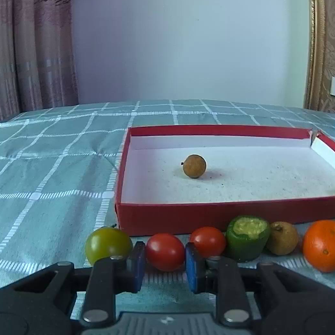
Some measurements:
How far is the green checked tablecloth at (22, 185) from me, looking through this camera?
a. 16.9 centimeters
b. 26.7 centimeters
b. 26.7 centimeters
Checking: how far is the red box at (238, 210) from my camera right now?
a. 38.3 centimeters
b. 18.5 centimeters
b. 18.5 centimeters
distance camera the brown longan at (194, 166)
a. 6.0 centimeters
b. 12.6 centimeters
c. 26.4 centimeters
c. 26.4 centimeters
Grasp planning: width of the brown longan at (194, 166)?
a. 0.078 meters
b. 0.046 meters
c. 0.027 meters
c. 0.027 meters
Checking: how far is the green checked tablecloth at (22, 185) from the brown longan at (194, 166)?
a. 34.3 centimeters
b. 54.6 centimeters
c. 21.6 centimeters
c. 21.6 centimeters
